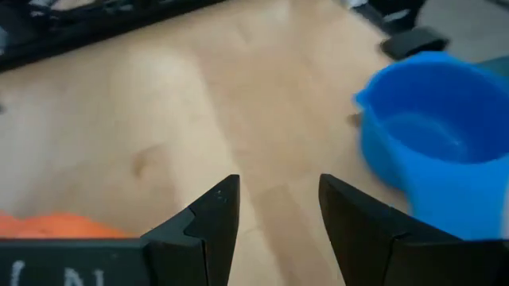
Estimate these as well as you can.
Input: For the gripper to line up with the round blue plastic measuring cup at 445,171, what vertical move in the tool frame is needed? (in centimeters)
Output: 0.3 up
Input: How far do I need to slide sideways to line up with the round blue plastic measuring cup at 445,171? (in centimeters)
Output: 7.8 right
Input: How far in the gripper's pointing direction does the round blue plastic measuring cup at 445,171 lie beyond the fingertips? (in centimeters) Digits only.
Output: 1.1
